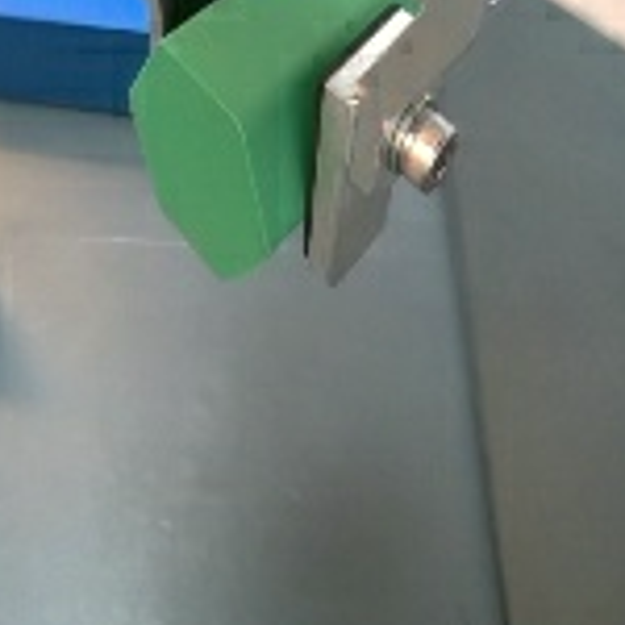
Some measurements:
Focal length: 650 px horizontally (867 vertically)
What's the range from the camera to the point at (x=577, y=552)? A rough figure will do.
approximately 266 millimetres
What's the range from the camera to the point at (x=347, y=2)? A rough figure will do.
approximately 126 millimetres
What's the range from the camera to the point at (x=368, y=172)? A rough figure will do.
approximately 115 millimetres
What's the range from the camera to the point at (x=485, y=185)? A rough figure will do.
approximately 356 millimetres
